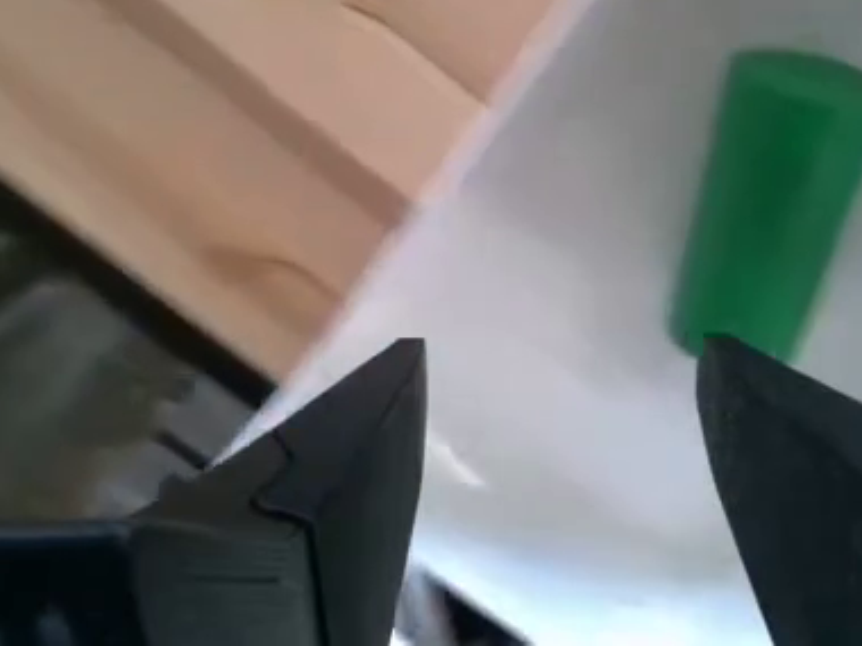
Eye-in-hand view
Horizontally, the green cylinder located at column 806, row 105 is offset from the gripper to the right.
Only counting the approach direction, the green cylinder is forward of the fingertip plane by 4.2 centimetres.
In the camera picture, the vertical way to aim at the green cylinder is up.
